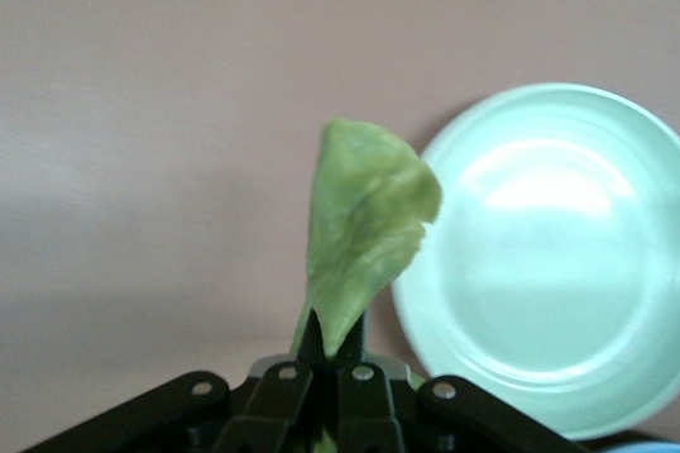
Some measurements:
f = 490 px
[INFO] the wrinkly green lettuce estimated length: 5.6 centimetres.
[INFO] farther item, the green plate near [561, 286] vs the wrinkly green lettuce: The green plate.
[INFO] the wrinkly green lettuce real width: 3.2 centimetres.
